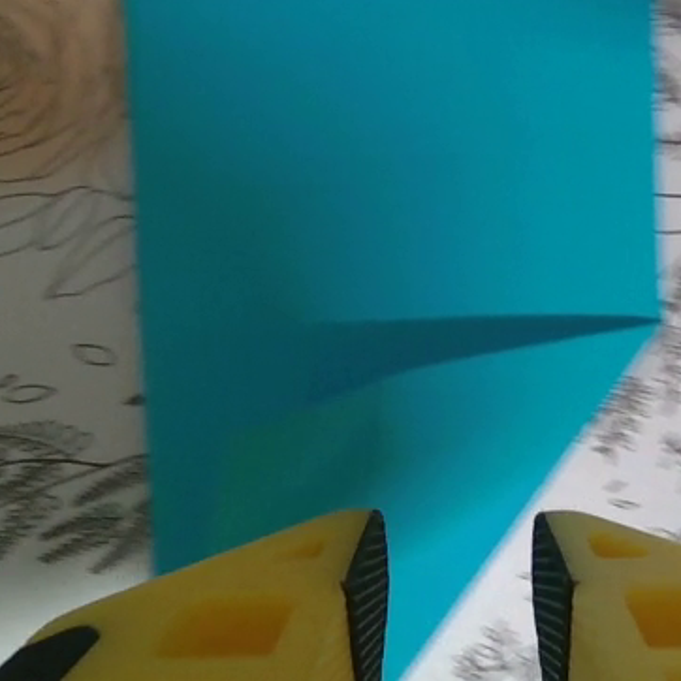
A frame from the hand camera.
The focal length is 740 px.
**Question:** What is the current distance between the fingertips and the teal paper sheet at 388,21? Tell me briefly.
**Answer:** The separation between the fingertips and the teal paper sheet at 388,21 measures 3 inches.

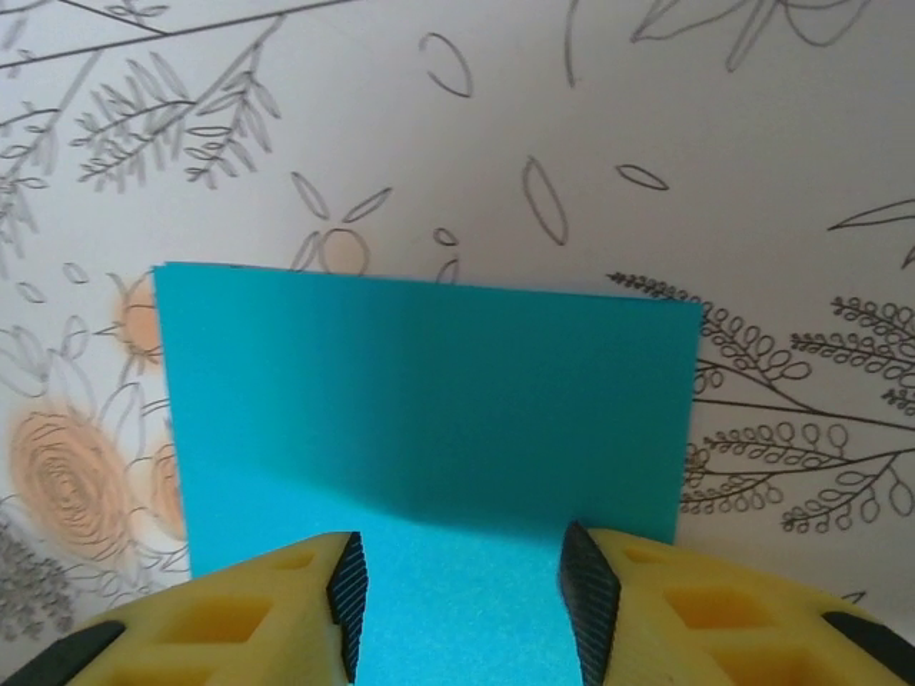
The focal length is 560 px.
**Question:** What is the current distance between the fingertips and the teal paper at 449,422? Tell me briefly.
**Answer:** The separation between the fingertips and the teal paper at 449,422 measures 1 inch.

